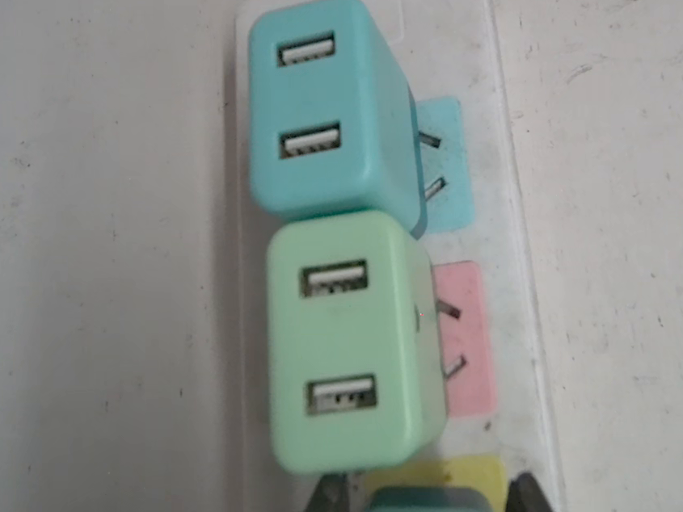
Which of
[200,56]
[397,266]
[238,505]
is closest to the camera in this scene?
[397,266]

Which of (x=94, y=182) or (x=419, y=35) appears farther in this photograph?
(x=94, y=182)

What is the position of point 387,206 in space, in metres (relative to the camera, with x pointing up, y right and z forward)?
(0.009, 0.009, 0.105)

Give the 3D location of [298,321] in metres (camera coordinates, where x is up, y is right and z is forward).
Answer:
(-0.010, -0.007, 0.100)

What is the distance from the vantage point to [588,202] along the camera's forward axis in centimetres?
15.3

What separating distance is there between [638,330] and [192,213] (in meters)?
0.148

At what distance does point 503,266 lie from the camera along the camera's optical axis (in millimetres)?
132

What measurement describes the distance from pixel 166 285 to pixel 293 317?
0.365ft

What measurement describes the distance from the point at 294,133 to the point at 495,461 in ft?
0.271

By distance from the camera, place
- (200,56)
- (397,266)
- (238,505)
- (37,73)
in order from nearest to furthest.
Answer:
(397,266)
(238,505)
(200,56)
(37,73)

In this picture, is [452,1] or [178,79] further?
[178,79]

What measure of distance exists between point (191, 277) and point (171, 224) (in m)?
0.020

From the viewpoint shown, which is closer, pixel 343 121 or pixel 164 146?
pixel 343 121

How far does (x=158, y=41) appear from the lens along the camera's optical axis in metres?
0.214

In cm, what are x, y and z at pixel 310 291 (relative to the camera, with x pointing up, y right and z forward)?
(-0.5, -0.5, 10.1)

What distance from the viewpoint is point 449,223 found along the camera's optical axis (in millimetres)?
136

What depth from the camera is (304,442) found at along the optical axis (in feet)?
0.316

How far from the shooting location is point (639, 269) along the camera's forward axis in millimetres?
147

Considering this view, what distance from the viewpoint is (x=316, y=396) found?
9.8 cm

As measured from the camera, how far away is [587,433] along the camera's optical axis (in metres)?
0.148

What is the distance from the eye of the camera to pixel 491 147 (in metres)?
0.135

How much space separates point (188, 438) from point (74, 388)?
4.6cm

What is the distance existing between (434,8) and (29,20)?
179 mm
